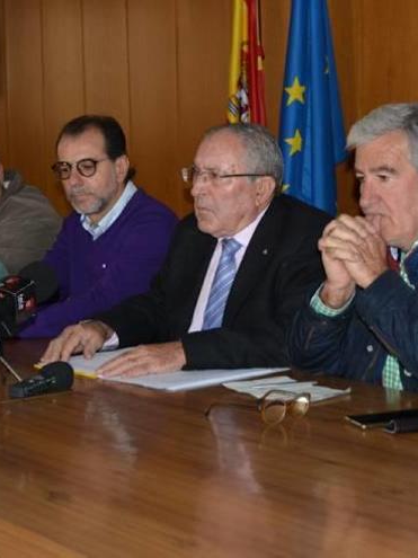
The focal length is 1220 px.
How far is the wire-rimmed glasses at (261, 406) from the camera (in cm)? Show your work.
Edges: (208, 406), (307, 410)
True size across the line of sight ≈ 19.9 cm
Size in pixels = √((307 - 208)² + (410 - 406)²) = 99 px
Distance from the camera = focal length × true size / size in pixels = 1220 × 19.9 / 99 = 245.2 cm
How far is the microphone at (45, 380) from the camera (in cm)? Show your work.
Edges: (9, 388), (74, 377)
True size across the line of sight ≈ 14.9 cm
Size in pixels = √((74 - 9)² + (388 - 377)²) = 66 px
Distance from the camera = focal length × true size / size in pixels = 1220 × 14.9 / 66 = 275.4 cm
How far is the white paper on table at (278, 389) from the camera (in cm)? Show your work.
Edges: (222, 384), (350, 393)
True size across the line of sight ≈ 28.6 cm
Size in pixels = √((350 - 222)² + (393 - 384)²) = 128 px
Distance from the camera = focal length × true size / size in pixels = 1220 × 28.6 / 128 = 272.6 cm
